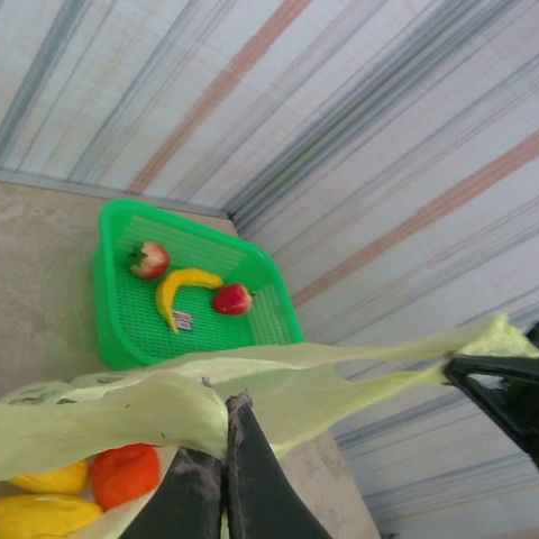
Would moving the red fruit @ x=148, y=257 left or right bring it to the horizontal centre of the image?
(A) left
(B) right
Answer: (B) right
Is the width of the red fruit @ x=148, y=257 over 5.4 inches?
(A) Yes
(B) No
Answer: (B) No
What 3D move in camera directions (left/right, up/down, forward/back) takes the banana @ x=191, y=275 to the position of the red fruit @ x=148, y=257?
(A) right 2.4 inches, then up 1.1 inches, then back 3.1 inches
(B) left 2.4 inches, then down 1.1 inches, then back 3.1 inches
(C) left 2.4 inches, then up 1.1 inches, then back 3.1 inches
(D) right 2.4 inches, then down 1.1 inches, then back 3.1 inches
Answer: (C) left 2.4 inches, then up 1.1 inches, then back 3.1 inches
